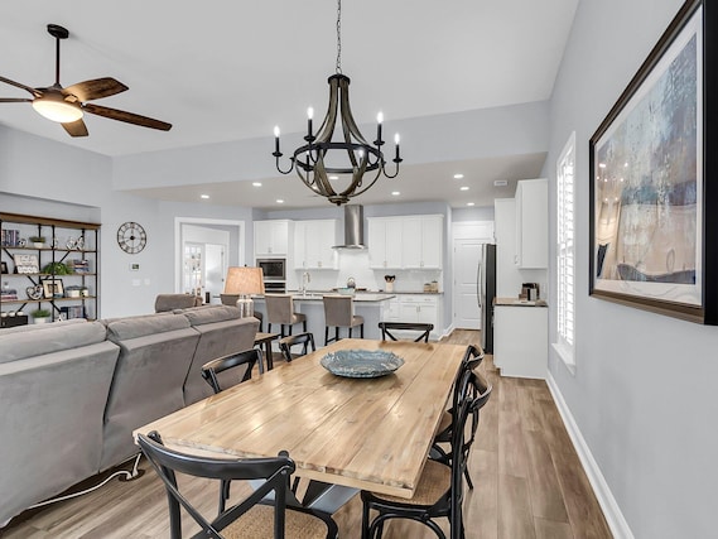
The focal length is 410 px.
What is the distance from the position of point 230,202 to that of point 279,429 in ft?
21.9

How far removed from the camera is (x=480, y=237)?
824 centimetres

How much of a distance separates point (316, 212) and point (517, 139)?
15.7ft

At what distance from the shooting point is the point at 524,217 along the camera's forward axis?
4.56m

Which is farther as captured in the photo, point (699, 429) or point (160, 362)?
point (160, 362)

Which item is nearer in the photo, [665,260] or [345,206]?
[665,260]

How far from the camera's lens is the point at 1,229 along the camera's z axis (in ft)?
17.3

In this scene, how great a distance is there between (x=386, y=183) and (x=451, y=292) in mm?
3280

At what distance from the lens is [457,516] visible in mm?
1448

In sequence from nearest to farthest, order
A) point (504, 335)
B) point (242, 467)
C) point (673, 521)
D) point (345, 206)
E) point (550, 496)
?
point (242, 467)
point (673, 521)
point (550, 496)
point (504, 335)
point (345, 206)

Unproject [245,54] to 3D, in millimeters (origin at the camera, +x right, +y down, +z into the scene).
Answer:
(-934, -1766, 3388)

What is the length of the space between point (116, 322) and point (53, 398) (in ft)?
1.94

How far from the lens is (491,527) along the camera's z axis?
1.98 meters

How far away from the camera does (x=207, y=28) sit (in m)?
3.02

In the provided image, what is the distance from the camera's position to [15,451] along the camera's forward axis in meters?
1.93

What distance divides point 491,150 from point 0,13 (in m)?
4.23

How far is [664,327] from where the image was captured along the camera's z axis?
138cm

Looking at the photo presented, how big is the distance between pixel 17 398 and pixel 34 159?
483 cm

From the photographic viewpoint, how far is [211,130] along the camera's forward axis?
17.1 feet

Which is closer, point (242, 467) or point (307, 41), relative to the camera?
point (242, 467)

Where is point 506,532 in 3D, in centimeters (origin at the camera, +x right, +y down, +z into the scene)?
(70, 125, 194)

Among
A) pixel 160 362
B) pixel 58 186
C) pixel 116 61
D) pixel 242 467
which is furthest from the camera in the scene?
pixel 58 186

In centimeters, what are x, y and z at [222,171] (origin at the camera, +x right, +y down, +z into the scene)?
(-187, -135, 565)
